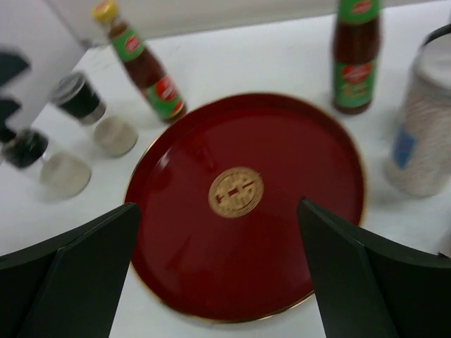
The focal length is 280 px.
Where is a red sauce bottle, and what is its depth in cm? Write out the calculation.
Location: (357, 33)
Edges: (333, 57), (376, 57)
Size in pixels = 376 − 333 = 43 px
Physical size ≈ 4.3 cm
Distance from the camera = focal length × physical size / size in pixels = 280 × 4.3 / 43 = 28.0 cm
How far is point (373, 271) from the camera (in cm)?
7.1
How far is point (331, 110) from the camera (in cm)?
37.7
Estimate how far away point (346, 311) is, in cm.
8.9
